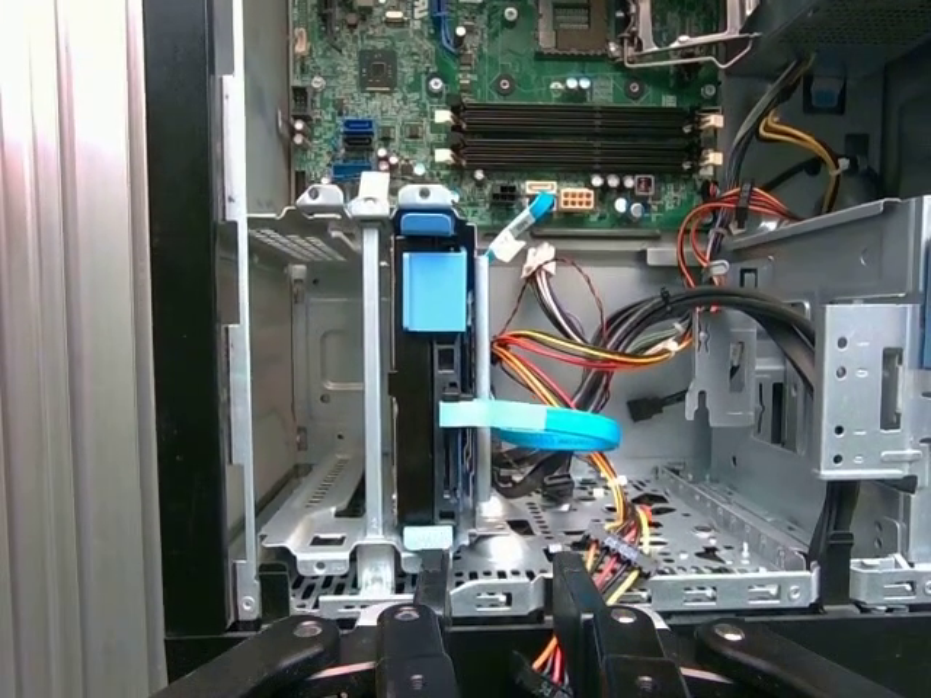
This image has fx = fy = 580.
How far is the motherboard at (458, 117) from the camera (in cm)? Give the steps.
True size ~ 22.8 cm
Endpoints: (293, 117), (707, 117)
Size in the image = 707 - 293 = 414 px
Depth = focal length * true size / size in the image = 580 * 22.8 / 414 = 31.9 cm
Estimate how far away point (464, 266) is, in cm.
19.1
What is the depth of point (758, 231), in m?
0.301
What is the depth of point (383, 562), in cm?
20.0
